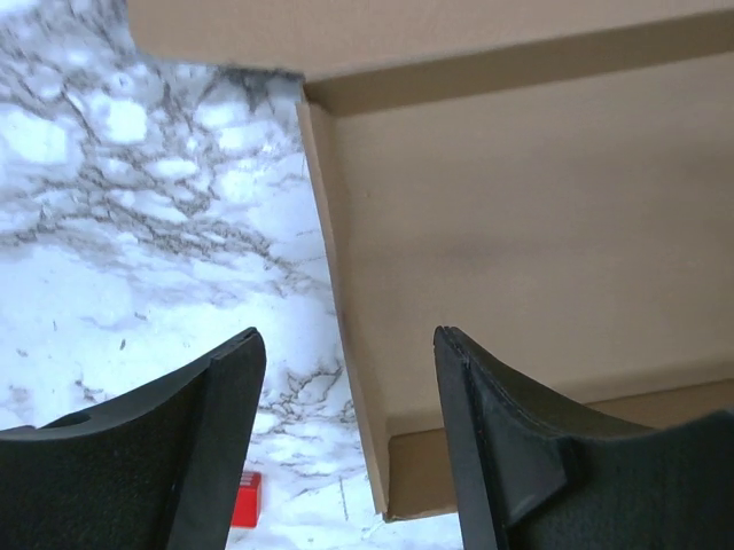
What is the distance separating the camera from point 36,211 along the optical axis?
228 millimetres

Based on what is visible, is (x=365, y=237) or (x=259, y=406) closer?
(x=365, y=237)

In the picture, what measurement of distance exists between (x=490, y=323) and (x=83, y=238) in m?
0.221

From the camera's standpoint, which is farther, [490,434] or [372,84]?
[372,84]

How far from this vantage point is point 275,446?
0.263 metres

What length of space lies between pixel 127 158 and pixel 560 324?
0.244 meters

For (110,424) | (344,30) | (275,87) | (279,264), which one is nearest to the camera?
(110,424)

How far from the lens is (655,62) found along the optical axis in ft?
0.706

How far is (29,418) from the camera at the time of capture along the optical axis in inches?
10.01

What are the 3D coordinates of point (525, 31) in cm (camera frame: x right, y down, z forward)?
(5.6, -9.0, 16.1)

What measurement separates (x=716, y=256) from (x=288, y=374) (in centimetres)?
24.4

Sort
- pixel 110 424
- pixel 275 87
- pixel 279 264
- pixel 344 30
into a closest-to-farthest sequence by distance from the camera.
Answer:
pixel 110 424
pixel 344 30
pixel 275 87
pixel 279 264

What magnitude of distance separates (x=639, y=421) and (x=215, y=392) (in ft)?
0.752

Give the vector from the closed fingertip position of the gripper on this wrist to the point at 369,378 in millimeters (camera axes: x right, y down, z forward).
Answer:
(6, 32, 84)

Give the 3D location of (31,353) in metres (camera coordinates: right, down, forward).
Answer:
(-0.187, 0.040, 0.245)

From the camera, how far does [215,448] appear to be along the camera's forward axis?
102 millimetres

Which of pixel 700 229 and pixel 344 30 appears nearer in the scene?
pixel 344 30

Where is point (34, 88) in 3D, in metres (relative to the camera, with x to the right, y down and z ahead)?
(-0.162, -0.093, 0.214)

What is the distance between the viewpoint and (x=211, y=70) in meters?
0.215

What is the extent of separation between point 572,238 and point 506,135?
0.065m

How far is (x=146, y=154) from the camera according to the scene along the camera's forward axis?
223mm

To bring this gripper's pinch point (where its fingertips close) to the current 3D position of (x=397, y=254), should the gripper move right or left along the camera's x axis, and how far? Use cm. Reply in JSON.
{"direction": "right", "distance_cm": 2.1}

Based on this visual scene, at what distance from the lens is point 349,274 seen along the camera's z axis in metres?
0.228

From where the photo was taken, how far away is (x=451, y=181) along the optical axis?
23.0 cm

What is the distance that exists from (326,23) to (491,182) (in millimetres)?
113

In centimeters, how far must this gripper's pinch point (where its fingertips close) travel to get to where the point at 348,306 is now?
4.6

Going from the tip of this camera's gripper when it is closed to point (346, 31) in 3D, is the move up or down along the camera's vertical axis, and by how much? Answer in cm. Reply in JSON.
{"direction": "up", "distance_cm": 10.8}
